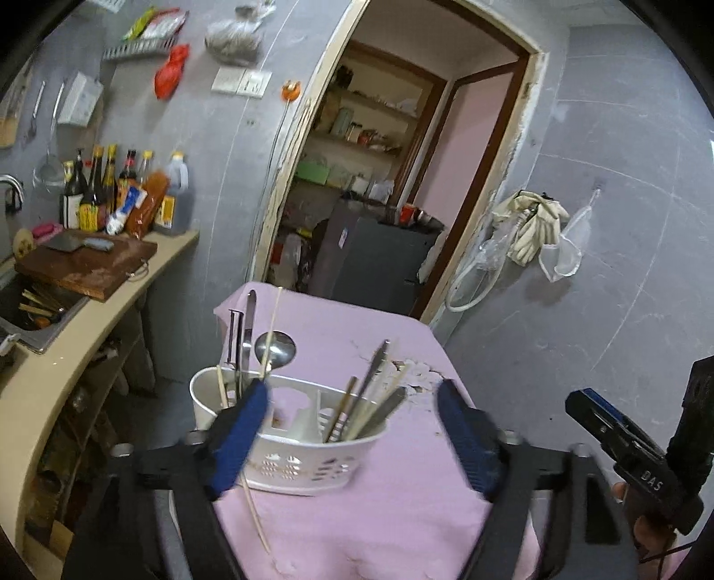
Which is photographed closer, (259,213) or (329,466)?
(329,466)

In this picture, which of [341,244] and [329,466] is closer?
[329,466]

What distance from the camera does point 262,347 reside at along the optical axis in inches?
10.62

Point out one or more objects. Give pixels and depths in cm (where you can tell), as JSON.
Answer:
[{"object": "table", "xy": [379, 513], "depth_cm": 27.1}, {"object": "wooden chopping board", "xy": [85, 267]}, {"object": "white plastic utensil caddy", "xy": [304, 464], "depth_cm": 22.7}, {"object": "cleaver", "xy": [67, 242]}, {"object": "thin pale chopstick", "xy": [270, 335]}, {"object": "peeler", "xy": [233, 329]}]

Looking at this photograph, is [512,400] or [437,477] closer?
[437,477]

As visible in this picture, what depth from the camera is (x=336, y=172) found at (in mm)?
1926

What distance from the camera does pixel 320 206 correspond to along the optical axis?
1970mm

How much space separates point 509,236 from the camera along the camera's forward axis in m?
0.790

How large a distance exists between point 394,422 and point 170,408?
1.033 m

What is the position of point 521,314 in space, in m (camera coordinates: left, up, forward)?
(-0.577, -0.012, 0.815)

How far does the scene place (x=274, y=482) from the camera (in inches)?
9.62

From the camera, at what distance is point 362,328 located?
0.641 m

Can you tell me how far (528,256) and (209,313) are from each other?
116.0 cm

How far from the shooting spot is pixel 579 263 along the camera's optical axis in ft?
1.894

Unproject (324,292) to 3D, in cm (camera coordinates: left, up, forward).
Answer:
(15.6, 10.5, 152.6)

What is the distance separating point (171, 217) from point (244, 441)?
0.812 m

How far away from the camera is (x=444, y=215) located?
4.782 ft

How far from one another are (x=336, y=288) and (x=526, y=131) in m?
1.156
